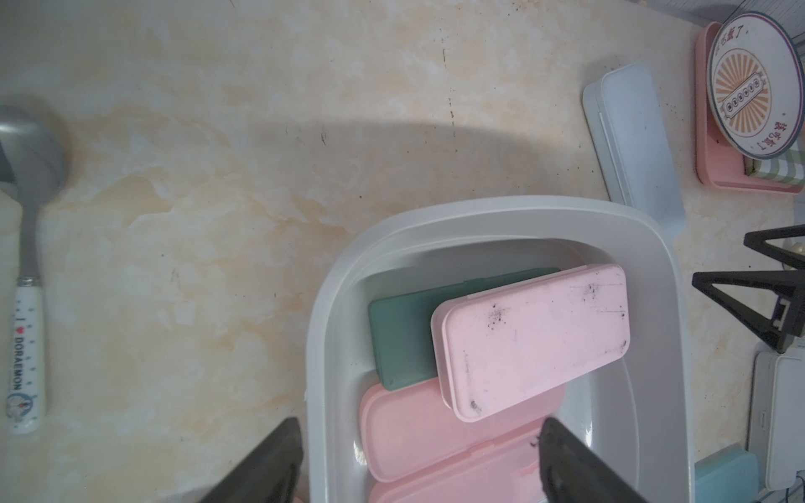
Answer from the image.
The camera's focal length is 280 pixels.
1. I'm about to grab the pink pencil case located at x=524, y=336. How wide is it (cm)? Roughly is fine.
Approx. 9 cm.
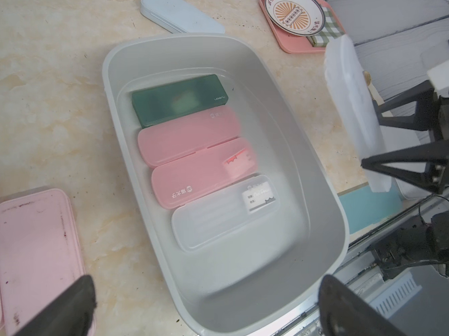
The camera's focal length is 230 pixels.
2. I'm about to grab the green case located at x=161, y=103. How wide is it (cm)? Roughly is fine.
Approx. 7 cm.
